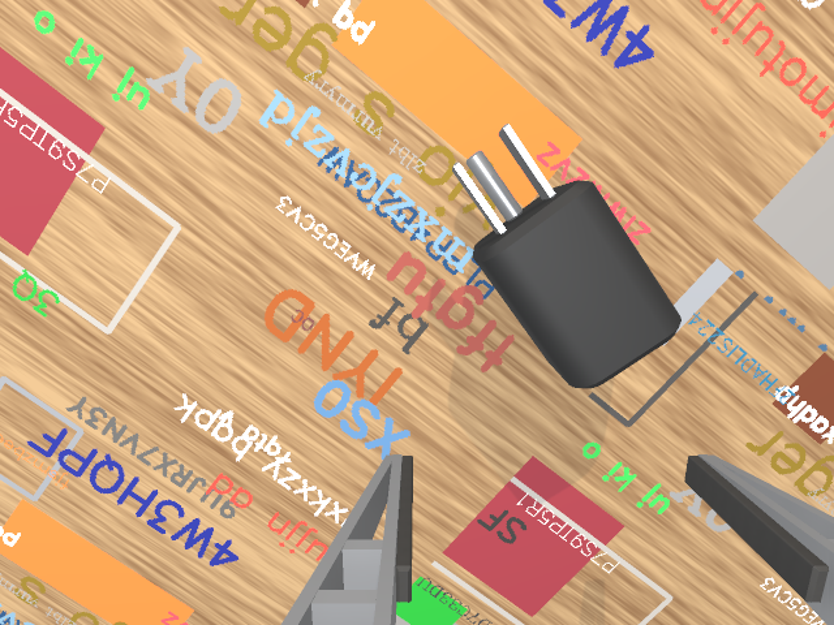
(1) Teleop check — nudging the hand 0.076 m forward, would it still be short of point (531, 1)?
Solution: No
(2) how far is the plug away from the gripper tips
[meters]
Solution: The fingertips are 0.041 m from the plug.
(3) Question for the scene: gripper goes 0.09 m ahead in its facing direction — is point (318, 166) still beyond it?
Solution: No
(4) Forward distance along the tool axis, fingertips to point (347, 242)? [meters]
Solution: Close to 0.038 m.
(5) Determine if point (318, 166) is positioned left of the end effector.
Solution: Yes
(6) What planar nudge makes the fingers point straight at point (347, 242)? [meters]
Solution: Roughly 0.047 m to the left and 0.045 m up.
